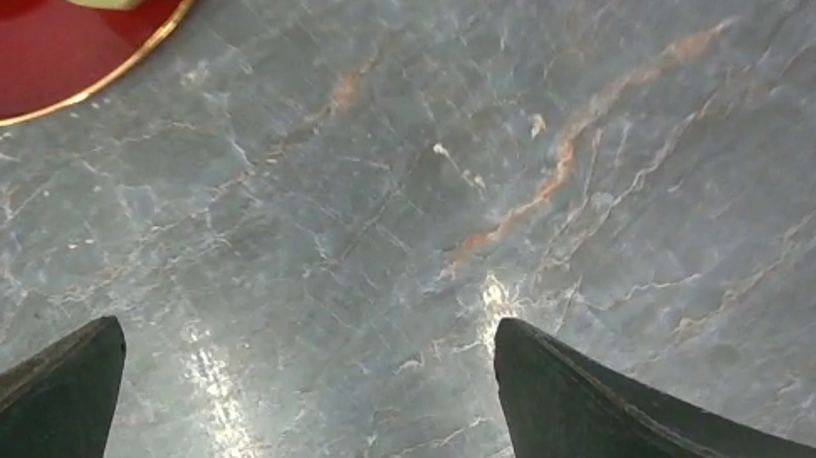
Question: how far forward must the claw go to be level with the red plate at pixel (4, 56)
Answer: 22.8 cm

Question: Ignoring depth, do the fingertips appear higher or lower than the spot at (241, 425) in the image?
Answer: Higher

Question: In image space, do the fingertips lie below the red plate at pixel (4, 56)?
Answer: Yes

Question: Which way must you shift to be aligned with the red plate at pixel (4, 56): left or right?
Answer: Left

